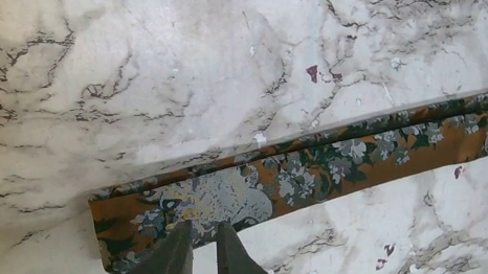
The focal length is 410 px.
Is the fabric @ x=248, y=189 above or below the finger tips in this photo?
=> The fabric @ x=248, y=189 appears above the finger tips in the photo.
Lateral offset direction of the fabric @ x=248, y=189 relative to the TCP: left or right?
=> Hmm, right.
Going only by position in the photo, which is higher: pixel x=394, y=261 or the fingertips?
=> In the photo, the fingertips appear higher than pixel x=394, y=261.
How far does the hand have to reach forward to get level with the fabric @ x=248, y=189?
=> Still 37 millimeters.
